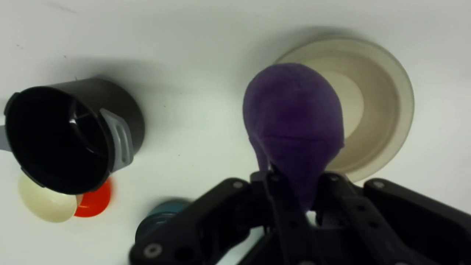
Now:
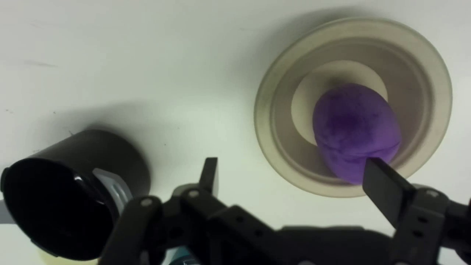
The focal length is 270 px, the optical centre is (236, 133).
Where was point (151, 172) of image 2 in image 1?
[146, 129]
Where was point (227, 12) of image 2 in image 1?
[249, 5]
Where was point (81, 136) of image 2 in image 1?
[89, 82]
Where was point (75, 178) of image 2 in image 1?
[70, 121]
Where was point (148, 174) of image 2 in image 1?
[144, 131]
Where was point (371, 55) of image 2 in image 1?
[358, 69]
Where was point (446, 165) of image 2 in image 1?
[397, 176]
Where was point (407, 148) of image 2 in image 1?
[370, 154]
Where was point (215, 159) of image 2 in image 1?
moved
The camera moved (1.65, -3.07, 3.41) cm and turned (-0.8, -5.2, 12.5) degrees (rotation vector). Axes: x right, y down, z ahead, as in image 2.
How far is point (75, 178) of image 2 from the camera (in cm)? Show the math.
Same point in image 1: (70, 121)
Lens distortion: small
With the camera's turn undone = (70, 121) rotated by (0.8, 5.2, -12.5) degrees = (103, 150)
Shift in x = 103 - 75 = 28 px
Pixels from centre = 103 - 236 = -133 px
Depth = (focal length * move right - pixels from centre * move ahead) / shift = (270 * 1.65 - (-133) * 3.41) / 28 = (445.5 - (-453.53)) / 28 = 899.03 / 28 = 32.1 cm
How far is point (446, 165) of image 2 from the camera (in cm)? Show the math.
Same point in image 1: (397, 176)
Lens distortion: small
With the camera's turn undone = (397, 176) rotated by (0.8, 5.2, -12.5) degrees = (437, 134)
Shift in y = 134 - 165 = -31 px
Pixels from centre = 134 - 133 = 1 px
Depth = (focal length * move down - pixels from centre * move ahead) / shift = (270 * (-3.07) - 1 * 3.41) / (-31) = (-828.9 - 3.41) / (-31) = -832.31 / (-31) = 26.8 cm
